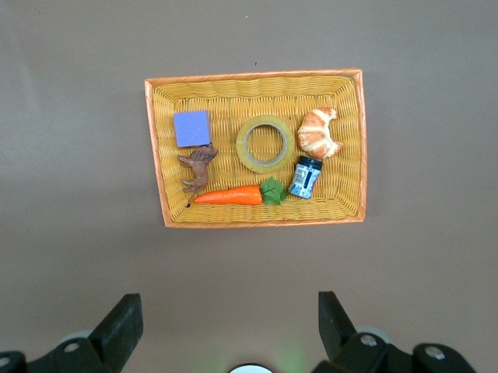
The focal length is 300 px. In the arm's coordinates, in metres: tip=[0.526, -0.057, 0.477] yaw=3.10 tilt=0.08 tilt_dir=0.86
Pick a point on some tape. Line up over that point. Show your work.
Tape: pixel (258, 166)
Spot straight below the gripper: (254, 175)
Error right in the picture ≈ 0.009 m
Error up in the picture ≈ 0.024 m
Picture right, in the arm's axes = (cos(yaw), sin(yaw)) = (cos(3.10), sin(3.10)) = (-0.999, 0.042)
Picture up, in the arm's axes = (-sin(yaw), cos(yaw)) = (-0.042, -0.999)
Move = error right × picture right + error up × picture up = 0.009 × (-0.999, 0.042) + 0.024 × (-0.042, -0.999) = (-0.010, -0.024) m
Target = tip + move = (0.526, -0.057) + (-0.010, -0.024) = (0.516, -0.081) m
Length of the move = √((-0.010)² + (-0.024)²) = 0.026 m
Lined up before the move (within 0.02 m)? 0.026 ≥ 0.02, so no
